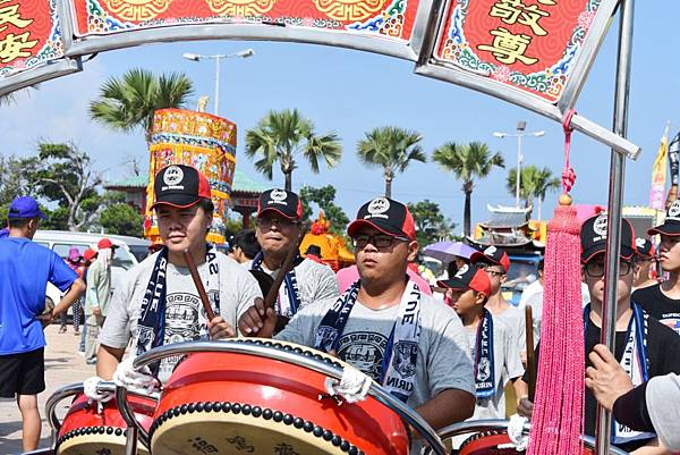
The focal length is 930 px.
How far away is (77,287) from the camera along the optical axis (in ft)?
21.0

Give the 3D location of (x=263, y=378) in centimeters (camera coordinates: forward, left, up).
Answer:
(223, 18, -36)

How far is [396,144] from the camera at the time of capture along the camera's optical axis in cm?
4297

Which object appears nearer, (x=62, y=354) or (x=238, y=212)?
(x=62, y=354)

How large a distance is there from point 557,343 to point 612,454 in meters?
0.44

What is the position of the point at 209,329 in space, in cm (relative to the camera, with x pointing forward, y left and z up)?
(342, 48, -38)

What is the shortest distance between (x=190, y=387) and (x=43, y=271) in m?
4.36

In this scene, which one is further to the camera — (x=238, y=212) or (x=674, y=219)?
(x=238, y=212)

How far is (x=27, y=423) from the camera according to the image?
20.1 feet

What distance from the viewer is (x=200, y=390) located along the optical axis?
227 cm

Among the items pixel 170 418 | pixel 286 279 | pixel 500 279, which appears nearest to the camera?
pixel 170 418

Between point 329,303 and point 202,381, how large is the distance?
1.42 meters

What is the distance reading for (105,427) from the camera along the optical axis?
2.86 m

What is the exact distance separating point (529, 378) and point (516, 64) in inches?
38.0

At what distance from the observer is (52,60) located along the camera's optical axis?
124 inches

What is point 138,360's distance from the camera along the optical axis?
8.43ft

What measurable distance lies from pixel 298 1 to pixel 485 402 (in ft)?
11.0

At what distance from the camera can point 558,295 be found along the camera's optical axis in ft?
8.59

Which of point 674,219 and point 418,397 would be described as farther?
point 674,219

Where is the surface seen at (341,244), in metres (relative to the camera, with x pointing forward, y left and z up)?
(13.69, -0.03, -0.25)

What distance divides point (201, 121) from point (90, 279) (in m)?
3.79

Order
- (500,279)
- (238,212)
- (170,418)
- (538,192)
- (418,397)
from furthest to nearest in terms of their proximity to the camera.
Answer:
1. (538,192)
2. (238,212)
3. (500,279)
4. (418,397)
5. (170,418)

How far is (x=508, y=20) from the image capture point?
270 cm
